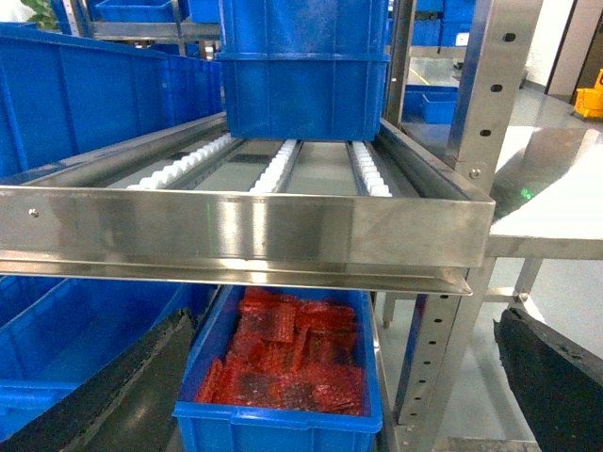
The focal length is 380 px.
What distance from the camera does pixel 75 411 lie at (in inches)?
2.50

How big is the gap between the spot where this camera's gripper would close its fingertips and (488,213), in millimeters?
284

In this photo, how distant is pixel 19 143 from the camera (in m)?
0.427

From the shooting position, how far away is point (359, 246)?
0.354 m

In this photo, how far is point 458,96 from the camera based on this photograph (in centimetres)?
43.7

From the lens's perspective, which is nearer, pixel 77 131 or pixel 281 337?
pixel 77 131

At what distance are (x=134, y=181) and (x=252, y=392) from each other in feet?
1.423

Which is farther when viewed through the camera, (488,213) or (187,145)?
(187,145)

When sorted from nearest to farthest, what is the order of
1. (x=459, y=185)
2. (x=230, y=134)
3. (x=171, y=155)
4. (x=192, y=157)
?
(x=459, y=185) → (x=192, y=157) → (x=171, y=155) → (x=230, y=134)

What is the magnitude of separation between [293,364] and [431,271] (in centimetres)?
49.1

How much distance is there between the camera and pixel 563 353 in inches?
3.28

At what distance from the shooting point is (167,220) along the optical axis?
35.8cm

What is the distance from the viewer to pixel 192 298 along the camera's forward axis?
0.988m

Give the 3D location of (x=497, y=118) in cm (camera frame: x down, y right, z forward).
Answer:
(-13.0, 21.0, 41.6)

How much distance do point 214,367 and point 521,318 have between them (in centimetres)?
73.9

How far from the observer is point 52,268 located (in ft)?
1.249

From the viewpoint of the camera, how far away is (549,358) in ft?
0.269

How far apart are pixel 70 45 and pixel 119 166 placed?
0.529 feet

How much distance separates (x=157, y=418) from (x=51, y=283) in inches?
50.52

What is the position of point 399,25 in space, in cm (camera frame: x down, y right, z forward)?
(-52.2, 22.8, 93.6)

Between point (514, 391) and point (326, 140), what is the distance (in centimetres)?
75.2

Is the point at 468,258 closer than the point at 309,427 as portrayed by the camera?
Yes

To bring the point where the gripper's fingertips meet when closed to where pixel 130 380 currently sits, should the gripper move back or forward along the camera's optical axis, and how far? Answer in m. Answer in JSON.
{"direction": "back", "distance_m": 0.031}

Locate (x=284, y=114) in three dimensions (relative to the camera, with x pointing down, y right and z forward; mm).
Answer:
(-251, -48, 785)

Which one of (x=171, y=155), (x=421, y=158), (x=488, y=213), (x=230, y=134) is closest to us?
(x=488, y=213)

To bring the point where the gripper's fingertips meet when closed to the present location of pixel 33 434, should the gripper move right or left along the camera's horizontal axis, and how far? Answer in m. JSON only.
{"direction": "left", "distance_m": 0.052}

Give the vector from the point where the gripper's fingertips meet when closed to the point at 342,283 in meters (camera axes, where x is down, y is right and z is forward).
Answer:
(0.027, 0.026, 0.281)
